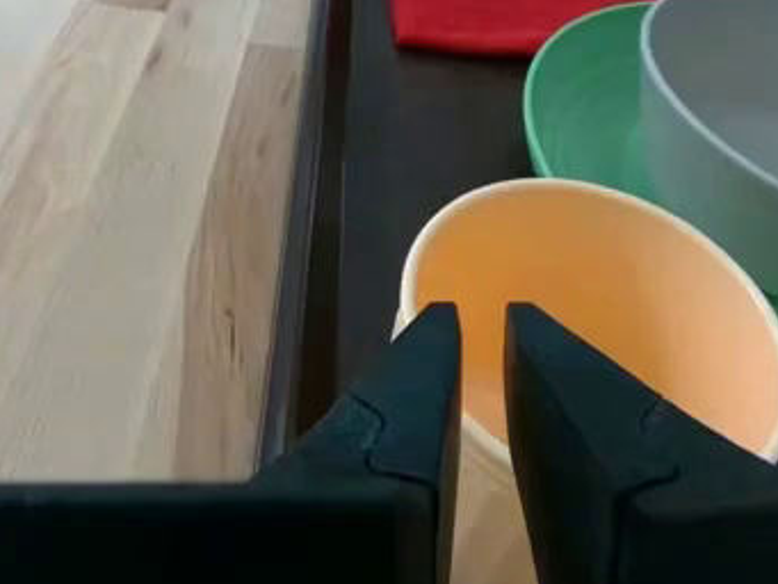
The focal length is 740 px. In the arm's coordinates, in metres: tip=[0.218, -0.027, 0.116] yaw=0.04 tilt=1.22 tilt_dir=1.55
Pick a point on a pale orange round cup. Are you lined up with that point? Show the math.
Pale orange round cup: at (557, 242)
Where the gripper would land if lowered straight down: (455, 450)
Gap right in the image ≈ 0.031 m
Gap up in the image ≈ 0.071 m
Image right, in the arm's axes = (cos(yaw), sin(yaw)) = (cos(0.04), sin(0.04)) = (0.999, 0.040)
Image up, in the arm's axes = (-sin(yaw), cos(yaw)) = (-0.040, 0.999)
Move = gap right * image right + gap up * image up = 0.031 * (0.999, 0.040) + 0.071 * (-0.040, 0.999) = (0.028, 0.072) m
Goal = tip + move = (0.218, -0.027) + (0.028, 0.072) = (0.246, 0.045) m
Distance to move = sqrt(0.028^2 + 0.072^2) = 0.077 m
Lined up (within 0.02 m)? 0.077 >= 0.02, so no
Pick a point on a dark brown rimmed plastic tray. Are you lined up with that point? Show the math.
Dark brown rimmed plastic tray: at (409, 140)
Where the gripper would land if lowered straight down: (455, 450)
Gap right in the image ≈ -0.001 m
Gap up in the image ≈ 0.210 m
Image right, in the arm's axes = (cos(yaw), sin(yaw)) = (cos(0.04), sin(0.04)) = (0.999, 0.040)
Image up, in the arm's axes = (-sin(yaw), cos(yaw)) = (-0.040, 0.999)
Move = gap right * image right + gap up * image up = -0.001 * (0.999, 0.040) + 0.210 * (-0.040, 0.999) = (-0.009, 0.210) m
Goal = tip + move = (0.218, -0.027) + (-0.009, 0.210) = (0.209, 0.183) m
Distance to move = sqrt((-0.009)^2 + 0.210^2) = 0.210 m
Lined up (within 0.02 m)? 0.210 >= 0.02, so no
